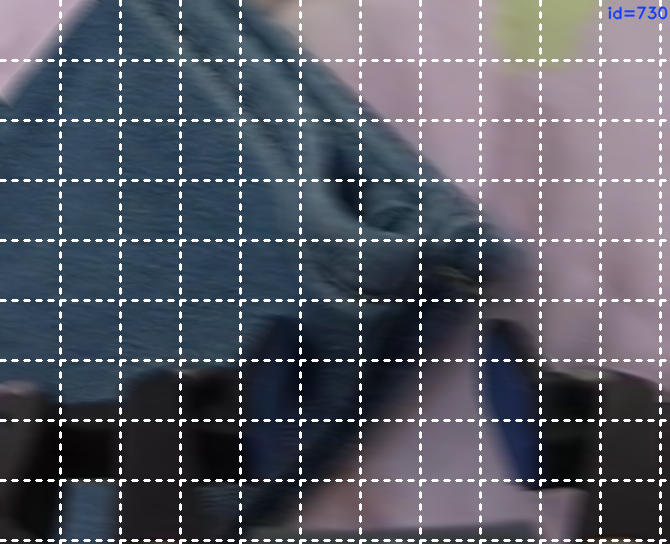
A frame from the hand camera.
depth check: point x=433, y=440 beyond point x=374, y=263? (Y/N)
Y.
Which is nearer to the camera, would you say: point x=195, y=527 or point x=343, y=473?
Point x=195, y=527.
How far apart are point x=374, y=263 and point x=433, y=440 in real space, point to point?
Approx. 49 millimeters.
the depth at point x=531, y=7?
Approx. 186 millimeters.
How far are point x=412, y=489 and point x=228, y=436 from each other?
Approx. 89 millimeters.
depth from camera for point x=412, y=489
Approx. 174 millimeters.
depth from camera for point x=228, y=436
Approx. 96 millimeters.
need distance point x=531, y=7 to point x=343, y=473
Approx. 124 millimeters.
